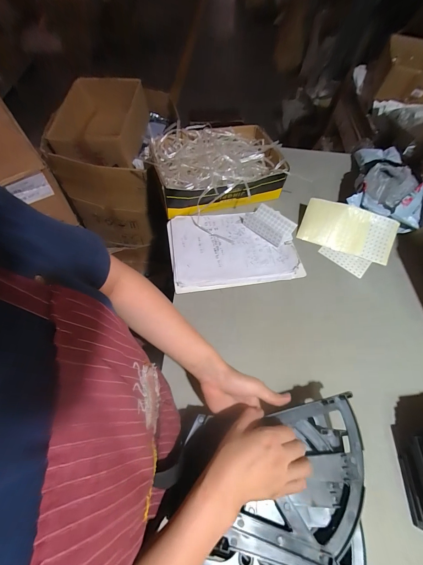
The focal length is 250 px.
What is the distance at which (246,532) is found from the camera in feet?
1.13

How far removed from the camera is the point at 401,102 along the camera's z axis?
98.2cm

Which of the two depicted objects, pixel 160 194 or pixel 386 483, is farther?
pixel 160 194

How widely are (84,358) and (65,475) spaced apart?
7.6 centimetres

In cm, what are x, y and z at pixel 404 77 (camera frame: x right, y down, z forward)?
(73.1, -77.5, 95.9)

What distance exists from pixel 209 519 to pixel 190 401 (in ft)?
0.66

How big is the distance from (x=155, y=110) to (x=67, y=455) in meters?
1.25

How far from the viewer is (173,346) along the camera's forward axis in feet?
1.34

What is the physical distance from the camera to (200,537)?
280 millimetres

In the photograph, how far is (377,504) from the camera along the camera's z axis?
0.41 meters

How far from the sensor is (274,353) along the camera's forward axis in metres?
0.53

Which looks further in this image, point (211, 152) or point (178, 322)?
point (211, 152)

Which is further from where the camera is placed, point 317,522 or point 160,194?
point 160,194

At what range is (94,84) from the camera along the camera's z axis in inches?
39.61

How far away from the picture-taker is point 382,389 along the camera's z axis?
1.677ft

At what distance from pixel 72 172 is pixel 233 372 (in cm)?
82.3

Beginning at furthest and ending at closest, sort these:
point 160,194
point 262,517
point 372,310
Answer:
point 160,194
point 372,310
point 262,517

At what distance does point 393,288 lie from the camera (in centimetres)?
61.6

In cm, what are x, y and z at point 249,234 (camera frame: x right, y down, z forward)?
(10.4, -13.0, 68.8)

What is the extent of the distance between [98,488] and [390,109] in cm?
138.3

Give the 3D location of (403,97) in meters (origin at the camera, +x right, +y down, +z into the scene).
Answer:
(0.758, -0.730, 0.999)

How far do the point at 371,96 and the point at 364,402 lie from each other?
121.4cm

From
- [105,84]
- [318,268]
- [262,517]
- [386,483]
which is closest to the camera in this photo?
[262,517]
